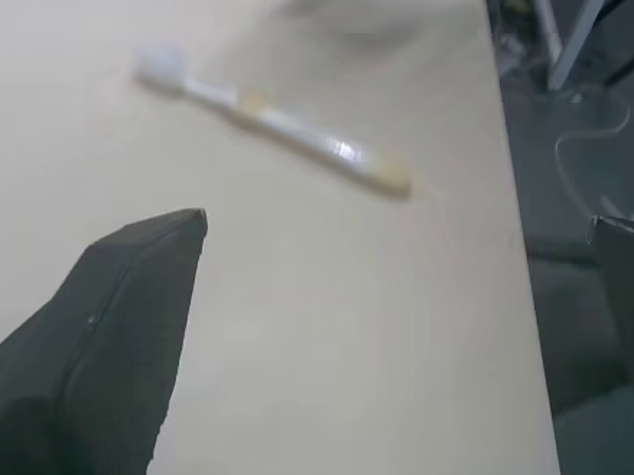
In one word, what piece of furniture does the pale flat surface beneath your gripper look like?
Table
What's the camera depth reading for the surface at (42, 315) in inches?
2.7 inches.
How far does the camera sit from the toothbrush seen at (267, 117) in inches?
12.9 inches.
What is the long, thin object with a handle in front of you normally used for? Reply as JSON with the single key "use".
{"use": "brushing teeth"}
In terms of distance from the camera, does the surface at (431, 197) exceed the surface at (127, 446)? Return a boolean.
True
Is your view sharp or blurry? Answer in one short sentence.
The view is blurry, with the object on the pale surface out of focus.
